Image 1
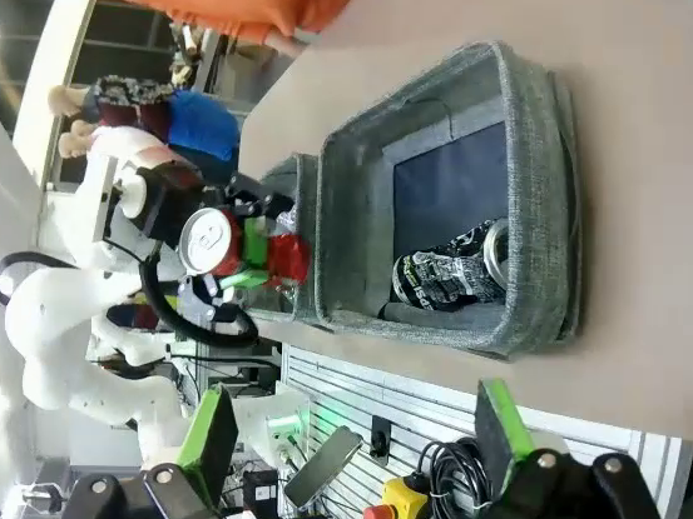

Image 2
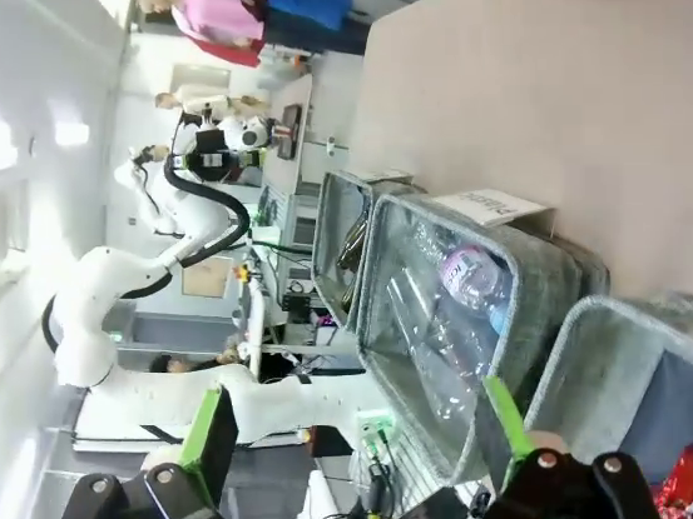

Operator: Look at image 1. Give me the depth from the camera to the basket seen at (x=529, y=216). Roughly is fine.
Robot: Approximately 11 inches.
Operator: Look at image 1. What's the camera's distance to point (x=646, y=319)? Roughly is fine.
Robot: Roughly 10 inches from the viewpoint.
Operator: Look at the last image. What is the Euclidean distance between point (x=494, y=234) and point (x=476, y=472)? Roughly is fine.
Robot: approx 8 inches
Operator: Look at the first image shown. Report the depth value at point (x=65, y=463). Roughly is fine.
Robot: 181 inches, roughly.
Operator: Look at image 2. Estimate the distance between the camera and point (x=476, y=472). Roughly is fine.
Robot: I'd estimate 14 inches.
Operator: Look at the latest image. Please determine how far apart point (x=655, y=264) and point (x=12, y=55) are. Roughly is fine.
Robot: I'd say 130 inches.
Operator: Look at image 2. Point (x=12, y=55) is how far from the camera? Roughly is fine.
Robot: Around 85 inches.
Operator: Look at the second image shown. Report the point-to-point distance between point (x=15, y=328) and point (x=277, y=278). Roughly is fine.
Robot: Straight line: 82 inches.
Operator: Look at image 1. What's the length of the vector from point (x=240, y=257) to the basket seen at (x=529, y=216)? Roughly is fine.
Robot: My estimate is 9 inches.
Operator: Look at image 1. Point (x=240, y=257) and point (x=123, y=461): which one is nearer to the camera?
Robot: Going with point (x=240, y=257).
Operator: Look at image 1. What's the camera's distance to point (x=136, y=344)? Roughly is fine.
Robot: 83 inches.
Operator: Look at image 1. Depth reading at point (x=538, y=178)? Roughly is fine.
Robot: Its depth is about 11 inches.
